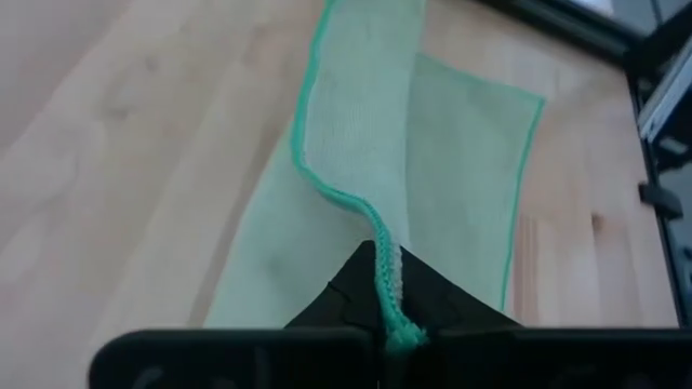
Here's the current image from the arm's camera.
Of the spot at (50, 338) and the spot at (646, 81), the one with the larger depth is the spot at (646, 81).
Going straight from the spot at (50, 338) to the spot at (102, 30) covers 22.6 centimetres.
Depth-wise, of the spot at (407, 289) and the spot at (172, 17), the nearer is the spot at (407, 289).
